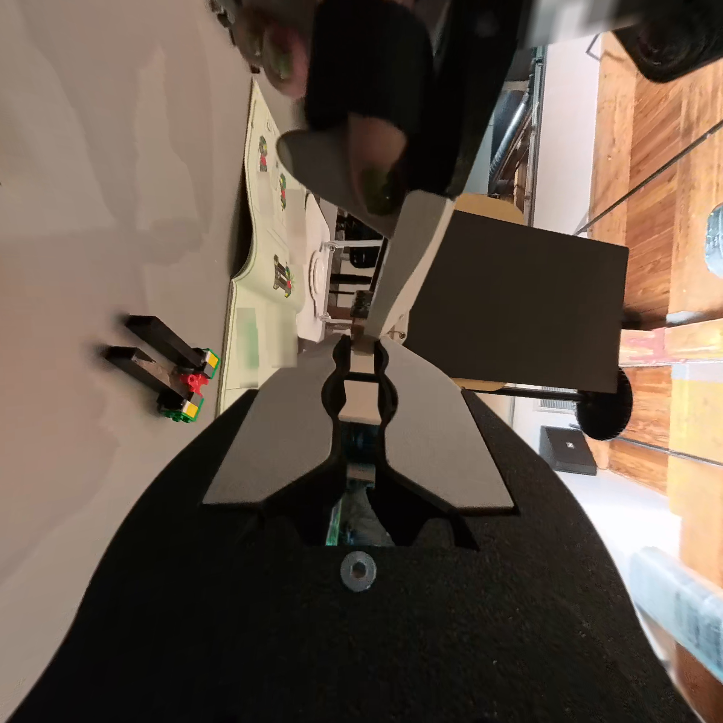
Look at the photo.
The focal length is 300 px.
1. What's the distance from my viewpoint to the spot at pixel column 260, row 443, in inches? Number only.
3
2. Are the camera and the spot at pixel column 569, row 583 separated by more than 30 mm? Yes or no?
yes
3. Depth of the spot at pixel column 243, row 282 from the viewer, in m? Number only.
0.29
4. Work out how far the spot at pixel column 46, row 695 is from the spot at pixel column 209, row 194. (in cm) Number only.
27
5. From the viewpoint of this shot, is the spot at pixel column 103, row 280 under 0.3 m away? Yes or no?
yes
